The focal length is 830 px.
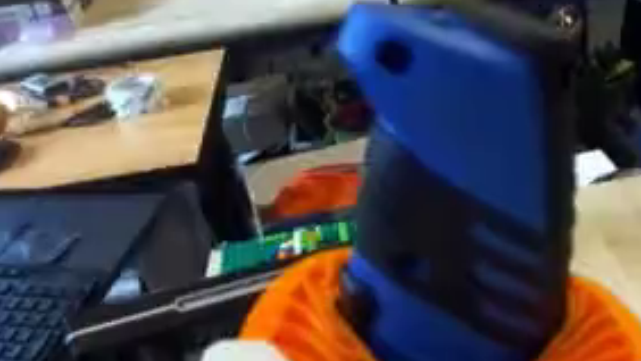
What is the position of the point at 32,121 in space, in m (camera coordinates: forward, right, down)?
(1.782, -0.570, -0.116)

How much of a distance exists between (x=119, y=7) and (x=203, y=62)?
2.992 ft

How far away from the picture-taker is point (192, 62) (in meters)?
2.000

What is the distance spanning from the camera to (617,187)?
883 millimetres

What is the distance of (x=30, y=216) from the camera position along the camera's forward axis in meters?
1.072

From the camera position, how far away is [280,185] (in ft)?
4.166

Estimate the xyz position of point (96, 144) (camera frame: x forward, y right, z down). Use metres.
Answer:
(1.622, -0.408, -0.065)

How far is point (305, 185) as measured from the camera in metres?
1.247

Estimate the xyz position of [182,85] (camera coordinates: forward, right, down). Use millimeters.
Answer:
(1870, -290, -204)

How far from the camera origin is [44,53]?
7.815 feet

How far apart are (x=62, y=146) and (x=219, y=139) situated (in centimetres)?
29.9

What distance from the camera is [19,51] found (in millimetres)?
2429

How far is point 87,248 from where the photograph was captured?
964mm

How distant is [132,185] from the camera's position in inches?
58.45
